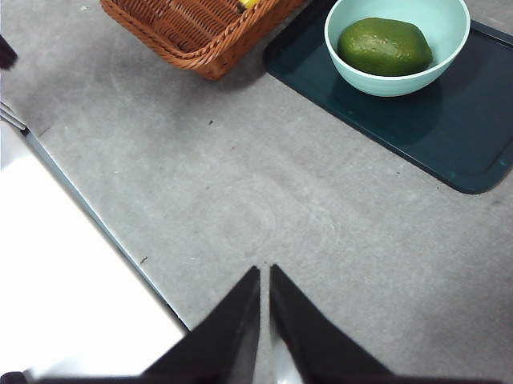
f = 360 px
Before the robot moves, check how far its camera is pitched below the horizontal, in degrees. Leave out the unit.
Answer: 64
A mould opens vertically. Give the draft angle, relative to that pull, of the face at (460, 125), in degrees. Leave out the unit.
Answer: 89
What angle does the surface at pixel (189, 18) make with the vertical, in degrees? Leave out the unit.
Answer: 88
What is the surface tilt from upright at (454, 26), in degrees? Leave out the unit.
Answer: 23
